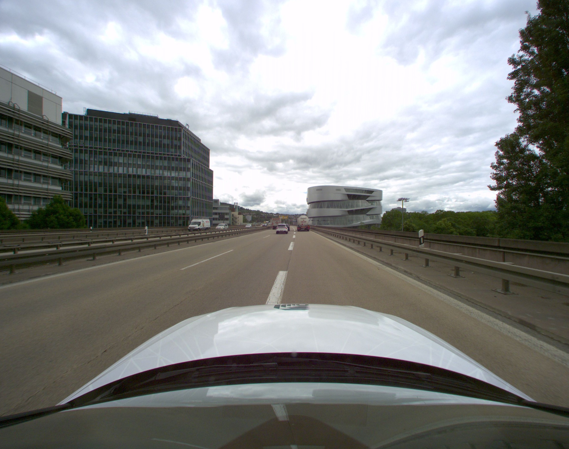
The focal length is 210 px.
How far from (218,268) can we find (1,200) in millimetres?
32123

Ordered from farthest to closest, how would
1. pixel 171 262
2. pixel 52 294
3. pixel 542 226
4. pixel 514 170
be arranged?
pixel 514 170 → pixel 542 226 → pixel 171 262 → pixel 52 294

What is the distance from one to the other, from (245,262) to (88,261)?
263 inches

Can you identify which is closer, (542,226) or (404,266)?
(404,266)

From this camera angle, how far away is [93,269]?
762cm

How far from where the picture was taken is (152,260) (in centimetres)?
962

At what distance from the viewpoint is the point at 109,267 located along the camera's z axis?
26.5 feet

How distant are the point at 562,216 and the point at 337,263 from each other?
13172 millimetres

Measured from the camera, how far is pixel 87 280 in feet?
20.6

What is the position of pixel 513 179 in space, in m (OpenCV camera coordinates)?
(14.78, -2.82, 13.99)

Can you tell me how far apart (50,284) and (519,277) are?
1083cm

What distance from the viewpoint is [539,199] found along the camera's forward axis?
42.4ft

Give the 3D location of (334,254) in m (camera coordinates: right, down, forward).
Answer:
(2.32, 1.54, 10.68)

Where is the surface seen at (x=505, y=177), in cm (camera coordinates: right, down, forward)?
(1414, -293, 1384)

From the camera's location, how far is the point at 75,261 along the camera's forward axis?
8.93 m

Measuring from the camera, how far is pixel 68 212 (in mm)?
28989

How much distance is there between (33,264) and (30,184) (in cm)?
4973

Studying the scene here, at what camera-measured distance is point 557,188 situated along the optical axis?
11.7 meters

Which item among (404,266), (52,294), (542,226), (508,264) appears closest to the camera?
(508,264)

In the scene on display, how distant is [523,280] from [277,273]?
17.7 ft

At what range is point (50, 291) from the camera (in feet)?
17.1

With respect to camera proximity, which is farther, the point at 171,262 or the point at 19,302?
the point at 171,262

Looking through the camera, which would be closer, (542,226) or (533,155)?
(542,226)
